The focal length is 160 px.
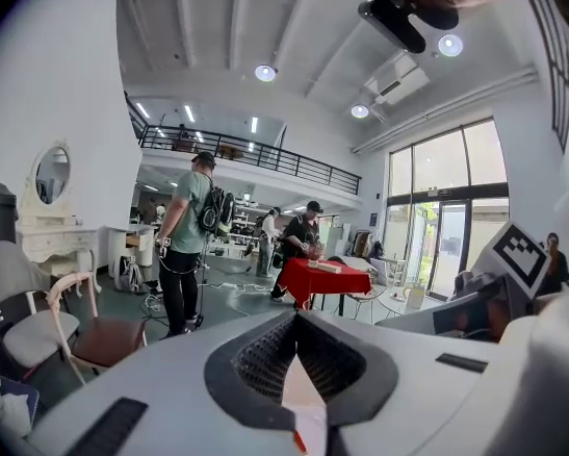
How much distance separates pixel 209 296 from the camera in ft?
6.56

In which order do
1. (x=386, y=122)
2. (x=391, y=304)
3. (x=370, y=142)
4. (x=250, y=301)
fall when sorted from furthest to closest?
1. (x=370, y=142)
2. (x=386, y=122)
3. (x=250, y=301)
4. (x=391, y=304)

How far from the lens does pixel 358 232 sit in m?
4.96

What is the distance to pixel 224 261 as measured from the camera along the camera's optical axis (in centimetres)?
396.9

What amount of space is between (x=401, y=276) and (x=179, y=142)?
7709mm

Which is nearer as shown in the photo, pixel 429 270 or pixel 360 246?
pixel 429 270

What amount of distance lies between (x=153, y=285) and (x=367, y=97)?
22.739 feet

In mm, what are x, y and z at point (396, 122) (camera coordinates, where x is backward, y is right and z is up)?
(-3706, 3440, 3336)

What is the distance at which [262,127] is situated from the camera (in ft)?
18.55

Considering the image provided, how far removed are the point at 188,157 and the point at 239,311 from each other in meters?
4.38

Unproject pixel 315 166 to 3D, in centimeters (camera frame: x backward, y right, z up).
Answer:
(-515.6, 105.6, 213.9)

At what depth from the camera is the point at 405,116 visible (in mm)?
3407

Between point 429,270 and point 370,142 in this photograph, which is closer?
point 429,270

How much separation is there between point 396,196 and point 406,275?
2.43 m

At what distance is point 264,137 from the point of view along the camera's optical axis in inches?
243.74

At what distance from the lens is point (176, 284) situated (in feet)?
3.59

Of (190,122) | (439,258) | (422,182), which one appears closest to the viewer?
(439,258)

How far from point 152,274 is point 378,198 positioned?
6.12 m

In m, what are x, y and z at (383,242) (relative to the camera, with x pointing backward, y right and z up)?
(-4.471, 3.138, -0.440)

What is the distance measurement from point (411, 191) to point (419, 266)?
7.134ft

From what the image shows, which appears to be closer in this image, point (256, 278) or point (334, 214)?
point (256, 278)

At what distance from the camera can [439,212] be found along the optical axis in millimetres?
2918

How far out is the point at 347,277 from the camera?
4.658 feet
